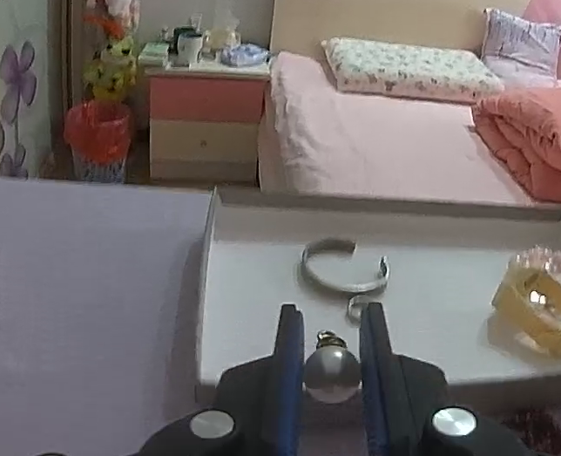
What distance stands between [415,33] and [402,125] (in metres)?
0.775

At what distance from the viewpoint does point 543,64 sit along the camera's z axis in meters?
2.113

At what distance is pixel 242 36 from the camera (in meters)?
2.199

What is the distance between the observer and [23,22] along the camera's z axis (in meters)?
1.607

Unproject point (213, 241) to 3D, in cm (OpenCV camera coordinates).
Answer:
(-5.2, 1.1, 41.8)

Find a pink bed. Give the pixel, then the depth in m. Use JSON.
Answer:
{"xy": [422, 137], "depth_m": 1.545}

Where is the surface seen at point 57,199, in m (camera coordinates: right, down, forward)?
(-0.203, -0.023, 0.458)

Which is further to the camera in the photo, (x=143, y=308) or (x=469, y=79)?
(x=469, y=79)

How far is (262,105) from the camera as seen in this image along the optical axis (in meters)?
2.007

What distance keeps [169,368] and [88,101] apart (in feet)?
6.418

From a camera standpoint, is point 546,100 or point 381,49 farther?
point 381,49

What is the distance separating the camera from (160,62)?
1.876 meters

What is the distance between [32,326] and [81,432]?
9.4cm

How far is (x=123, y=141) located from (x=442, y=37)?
4.671ft

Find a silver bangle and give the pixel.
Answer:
(345,269)

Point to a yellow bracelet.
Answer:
(548, 320)

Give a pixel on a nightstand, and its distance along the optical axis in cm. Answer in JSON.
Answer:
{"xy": [204, 119], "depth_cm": 200.6}

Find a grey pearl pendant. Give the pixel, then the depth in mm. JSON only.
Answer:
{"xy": [330, 374], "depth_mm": 124}

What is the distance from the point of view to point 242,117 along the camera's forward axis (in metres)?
2.013

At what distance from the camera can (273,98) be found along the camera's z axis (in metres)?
1.850

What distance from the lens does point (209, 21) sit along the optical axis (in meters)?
2.155

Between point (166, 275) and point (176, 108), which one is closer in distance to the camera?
point (166, 275)
